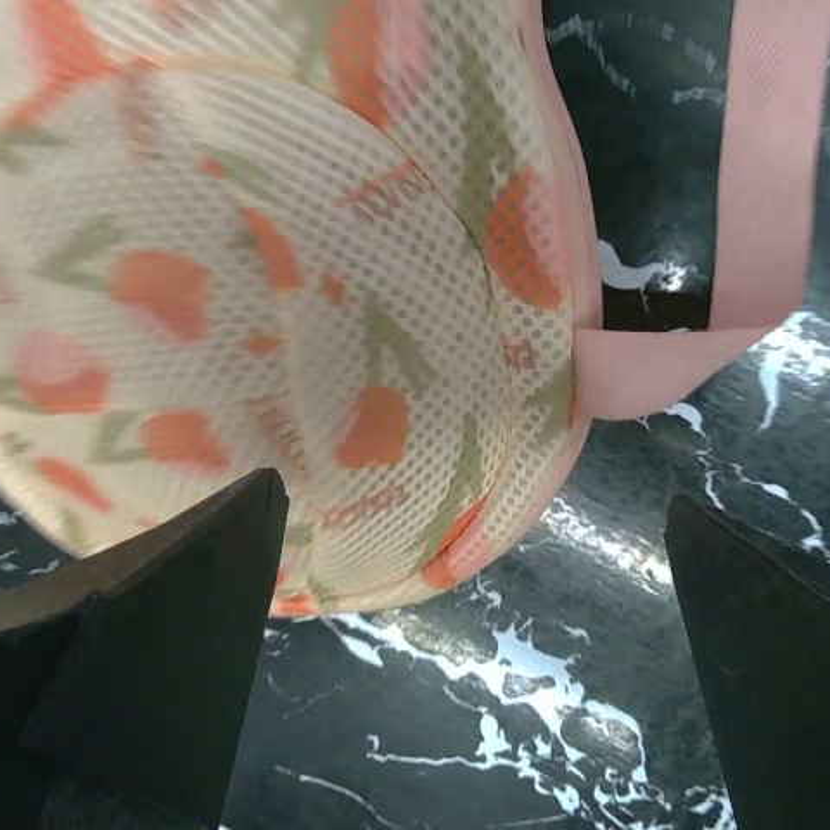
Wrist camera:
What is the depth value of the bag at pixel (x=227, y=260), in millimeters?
Depth: 136 mm.

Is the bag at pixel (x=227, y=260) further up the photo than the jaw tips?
Yes.

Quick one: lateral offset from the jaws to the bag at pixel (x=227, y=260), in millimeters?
Roughly 48 mm to the left for the bag at pixel (x=227, y=260).

